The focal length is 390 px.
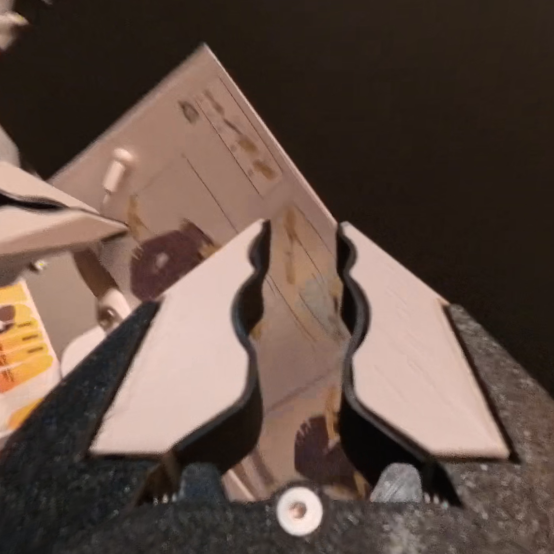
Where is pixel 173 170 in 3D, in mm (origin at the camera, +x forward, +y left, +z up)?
(222, 56, 61)

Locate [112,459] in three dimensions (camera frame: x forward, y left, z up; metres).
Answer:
(0.066, 0.026, -0.029)

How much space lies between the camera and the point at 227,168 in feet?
0.701

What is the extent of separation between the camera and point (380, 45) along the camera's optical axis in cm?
18.6

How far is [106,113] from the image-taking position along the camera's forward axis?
0.747 ft

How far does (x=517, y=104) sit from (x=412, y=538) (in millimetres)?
195

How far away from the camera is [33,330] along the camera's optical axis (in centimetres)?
33.6

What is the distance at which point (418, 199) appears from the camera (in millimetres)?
191

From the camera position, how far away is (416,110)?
185mm

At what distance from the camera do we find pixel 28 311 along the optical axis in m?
0.340

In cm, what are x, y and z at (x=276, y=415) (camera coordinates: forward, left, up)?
(22.0, -0.1, -7.6)

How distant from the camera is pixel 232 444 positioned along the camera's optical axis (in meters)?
0.072

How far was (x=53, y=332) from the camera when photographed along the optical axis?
346mm
